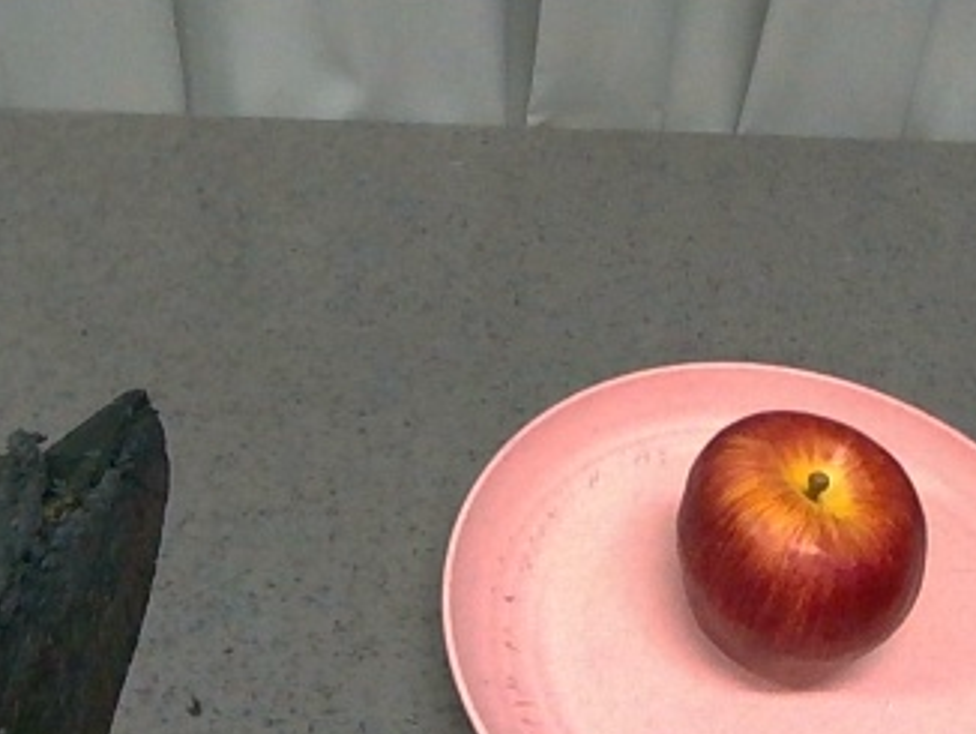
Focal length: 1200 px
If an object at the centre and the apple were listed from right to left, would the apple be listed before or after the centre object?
before
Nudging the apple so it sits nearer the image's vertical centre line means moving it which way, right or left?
left
